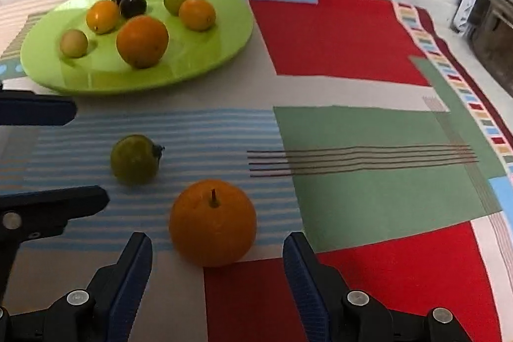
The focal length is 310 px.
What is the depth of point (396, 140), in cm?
20.2
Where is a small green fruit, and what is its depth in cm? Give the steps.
Pixel: (134, 157)
Edges: (128, 184), (141, 135)
Apparent span = √((141 − 128)² + (184 − 135)²) = 51 px
Physical span ≈ 2.7 cm
Distance from the camera = focal length × physical span ÷ apparent span = 310 × 2.7 ÷ 51 = 16.4 cm
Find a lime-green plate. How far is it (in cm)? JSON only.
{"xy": [192, 54], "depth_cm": 23.3}
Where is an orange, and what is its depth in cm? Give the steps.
Pixel: (212, 218)
Edges: (169, 222), (256, 222)
Apparent span = 256 − 169 = 87 px
Physical span ≈ 3.8 cm
Distance from the camera = focal length × physical span ÷ apparent span = 310 × 3.8 ÷ 87 = 13.5 cm
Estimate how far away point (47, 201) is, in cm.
10.3
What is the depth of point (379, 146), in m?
0.198
